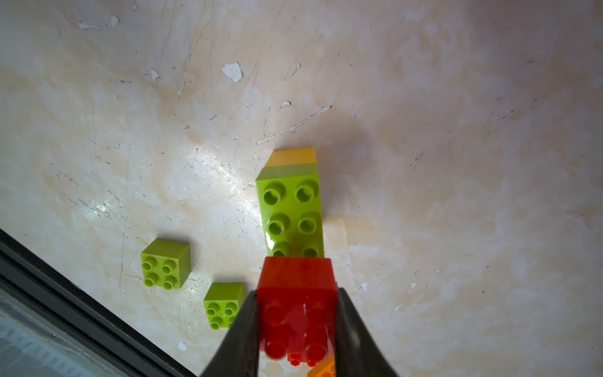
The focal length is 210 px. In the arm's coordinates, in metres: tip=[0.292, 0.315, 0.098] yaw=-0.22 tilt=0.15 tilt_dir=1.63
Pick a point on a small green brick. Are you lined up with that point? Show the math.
Small green brick: at (166, 255)
Going straight down, the gripper lands at: (295, 301)
Error right in the picture: about -0.110 m
Error up in the picture: about -0.033 m (measured in the arm's xy plane; from this camera angle, the point appears above the landing spot)
Picture right, in the arm's axes = (cos(yaw), sin(yaw)) = (cos(-0.22), sin(-0.22)) = (0.976, -0.218)
Picture up, in the arm's axes = (-sin(yaw), cos(yaw)) = (0.218, 0.976)
Move = error right * picture right + error up * picture up = -0.110 * (0.976, -0.218) + (-0.033) * (0.218, 0.976) = (-0.115, -0.008) m
New position = tip + move = (0.292, 0.315) + (-0.115, -0.008) = (0.177, 0.307) m
Distance to move = sqrt((-0.115)^2 + (-0.008)^2) = 0.115 m
Lined up (within 0.02 m)? 0.115 >= 0.02, so no
